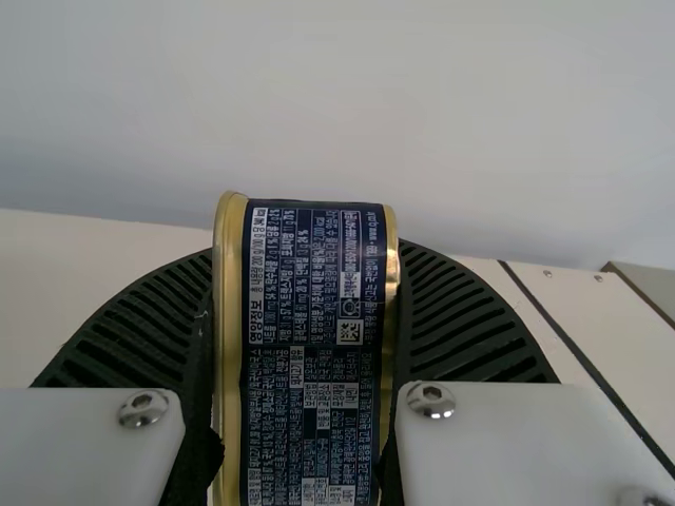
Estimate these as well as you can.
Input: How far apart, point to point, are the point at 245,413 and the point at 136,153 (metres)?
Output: 0.347 m
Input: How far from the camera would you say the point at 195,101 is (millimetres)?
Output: 369 mm
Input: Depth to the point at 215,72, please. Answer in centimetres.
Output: 35.7 cm
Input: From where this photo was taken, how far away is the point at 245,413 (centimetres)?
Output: 10.5 cm
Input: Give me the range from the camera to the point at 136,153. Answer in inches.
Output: 15.0 in
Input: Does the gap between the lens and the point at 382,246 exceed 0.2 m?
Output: No
